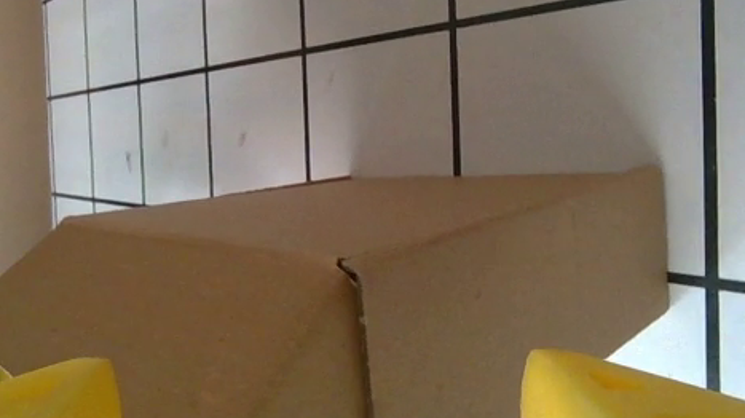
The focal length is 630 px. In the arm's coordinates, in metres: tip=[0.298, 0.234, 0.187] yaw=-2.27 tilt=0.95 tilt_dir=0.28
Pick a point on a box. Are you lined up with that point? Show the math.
Box: pixel (335, 324)
Going straight down, the gripper lands at: (715, 253)
Gap right in the picture ≈ -0.017 m
Gap up in the picture ≈ 0.003 m
Picture right, in the arm's axes = (cos(yaw), sin(yaw)) = (cos(-2.27), sin(-2.27)) = (-0.644, -0.765)
Picture up, in the arm's axes = (-sin(yaw), cos(yaw)) = (0.765, -0.644)
Move = gap right × picture right + gap up × picture up = -0.017 × (-0.644, -0.765) + 0.003 × (0.765, -0.644) = (0.013, 0.011) m
Target = tip + move = (0.298, 0.234) + (0.013, 0.011) = (0.311, 0.245) m
Distance to move = √(0.013² + 0.011²) = 0.017 m
Lined up (within 0.02 m)? 0.017 < 0.02, so yes
